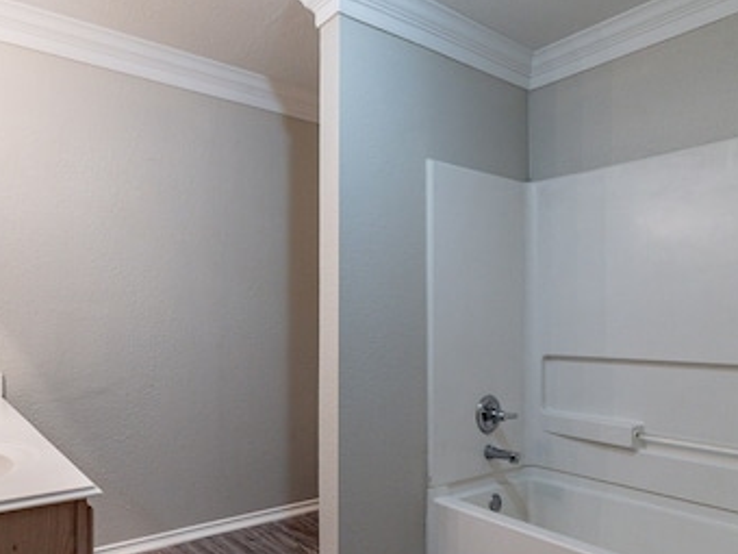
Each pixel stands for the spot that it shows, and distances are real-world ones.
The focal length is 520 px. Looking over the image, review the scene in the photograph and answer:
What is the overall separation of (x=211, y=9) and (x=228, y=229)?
3.15 feet

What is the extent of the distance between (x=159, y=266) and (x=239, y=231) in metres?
0.46

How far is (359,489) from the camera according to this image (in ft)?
6.22

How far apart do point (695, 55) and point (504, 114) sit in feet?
2.35

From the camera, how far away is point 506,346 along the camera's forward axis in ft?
8.17

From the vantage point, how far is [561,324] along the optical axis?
8.23 ft

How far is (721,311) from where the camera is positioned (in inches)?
82.7

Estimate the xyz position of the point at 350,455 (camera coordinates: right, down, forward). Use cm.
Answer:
(-9, 66, 188)

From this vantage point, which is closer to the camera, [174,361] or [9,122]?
[9,122]

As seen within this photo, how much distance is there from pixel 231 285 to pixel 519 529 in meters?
1.65

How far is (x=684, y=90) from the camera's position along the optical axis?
7.50ft

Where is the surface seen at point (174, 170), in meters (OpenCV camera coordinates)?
(-0.95, -0.50, 2.41)

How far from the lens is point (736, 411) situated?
80.6 inches

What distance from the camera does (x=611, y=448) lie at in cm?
232

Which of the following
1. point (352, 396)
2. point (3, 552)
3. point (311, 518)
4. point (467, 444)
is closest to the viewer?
point (3, 552)

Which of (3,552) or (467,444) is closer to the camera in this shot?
(3,552)

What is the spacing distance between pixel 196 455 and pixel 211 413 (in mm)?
208

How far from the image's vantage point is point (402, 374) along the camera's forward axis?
2.06m

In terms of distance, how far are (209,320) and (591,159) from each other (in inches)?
75.1

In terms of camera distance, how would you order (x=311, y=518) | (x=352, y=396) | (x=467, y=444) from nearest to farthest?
(x=352, y=396) < (x=467, y=444) < (x=311, y=518)

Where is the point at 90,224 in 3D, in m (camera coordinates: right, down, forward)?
(-1.23, -0.22, 2.14)

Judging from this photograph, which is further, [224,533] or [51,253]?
[224,533]

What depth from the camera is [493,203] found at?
2475 millimetres
